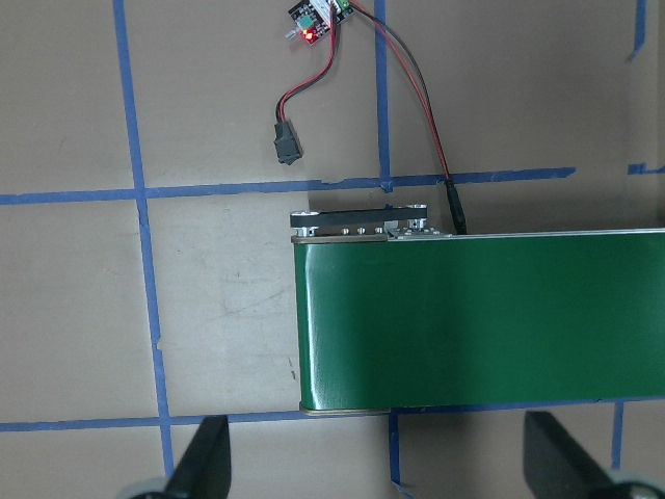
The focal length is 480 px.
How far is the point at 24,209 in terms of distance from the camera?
0.470 meters

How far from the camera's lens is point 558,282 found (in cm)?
41.4

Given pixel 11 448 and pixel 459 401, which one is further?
pixel 11 448

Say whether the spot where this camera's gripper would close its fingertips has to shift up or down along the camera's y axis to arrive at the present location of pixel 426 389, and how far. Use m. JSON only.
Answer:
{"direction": "down", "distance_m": 0.064}

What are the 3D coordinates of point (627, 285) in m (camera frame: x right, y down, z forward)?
(0.252, 0.029, 0.416)

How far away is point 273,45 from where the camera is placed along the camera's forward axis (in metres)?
0.449

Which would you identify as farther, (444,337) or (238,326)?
(238,326)

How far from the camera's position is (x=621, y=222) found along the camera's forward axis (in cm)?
48.0

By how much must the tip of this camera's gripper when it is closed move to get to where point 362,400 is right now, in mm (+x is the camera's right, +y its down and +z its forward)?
(11, 75, 266)

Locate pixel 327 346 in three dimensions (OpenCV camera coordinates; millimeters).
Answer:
(-6, 83, 419)

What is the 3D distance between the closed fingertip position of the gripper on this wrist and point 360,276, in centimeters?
25.3

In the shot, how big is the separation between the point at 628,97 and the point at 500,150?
131 mm

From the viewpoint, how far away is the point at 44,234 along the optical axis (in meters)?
0.474

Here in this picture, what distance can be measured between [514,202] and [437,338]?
0.162 m

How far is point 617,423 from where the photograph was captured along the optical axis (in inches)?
20.21

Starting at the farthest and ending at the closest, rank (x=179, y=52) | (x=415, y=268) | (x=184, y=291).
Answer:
1. (x=184, y=291)
2. (x=179, y=52)
3. (x=415, y=268)

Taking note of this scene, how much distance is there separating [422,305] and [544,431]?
285mm

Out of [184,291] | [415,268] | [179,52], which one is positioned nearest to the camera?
[415,268]

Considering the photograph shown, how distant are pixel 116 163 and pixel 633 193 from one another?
1.661ft

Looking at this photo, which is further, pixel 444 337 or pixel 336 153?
pixel 336 153

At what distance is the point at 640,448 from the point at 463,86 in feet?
1.405

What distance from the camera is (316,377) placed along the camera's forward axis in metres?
0.423

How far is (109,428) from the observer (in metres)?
0.508

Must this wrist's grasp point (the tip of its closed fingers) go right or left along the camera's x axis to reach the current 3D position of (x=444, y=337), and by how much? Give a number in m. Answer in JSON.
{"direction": "right", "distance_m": 0.082}

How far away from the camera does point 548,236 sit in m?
0.407

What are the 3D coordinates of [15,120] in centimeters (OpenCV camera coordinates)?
(-30.5, -12.5, 45.7)

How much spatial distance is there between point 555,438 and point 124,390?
1.564ft
